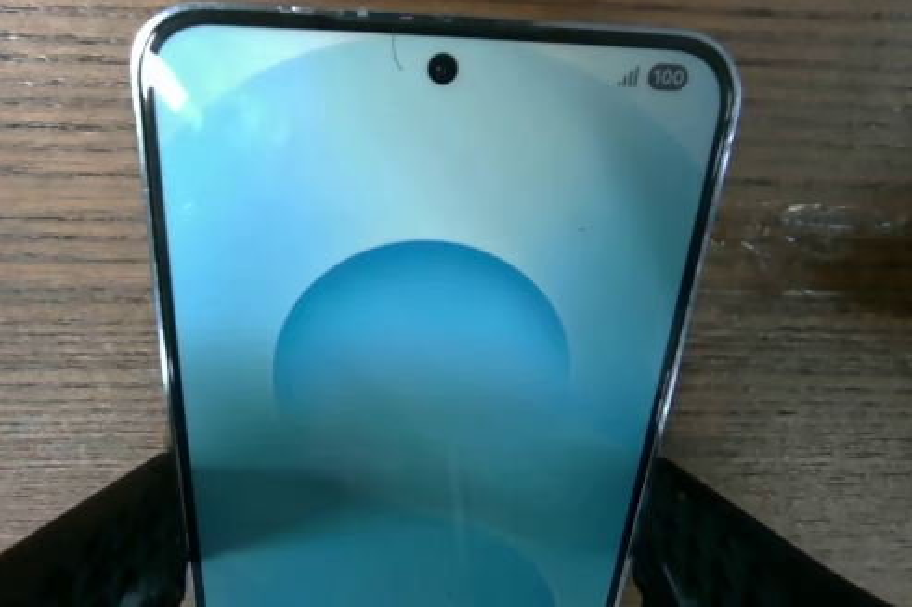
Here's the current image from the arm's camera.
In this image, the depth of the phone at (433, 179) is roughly 0.071 m.
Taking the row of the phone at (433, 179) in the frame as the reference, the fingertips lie below it.
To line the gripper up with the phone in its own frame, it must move 0.051 m up.
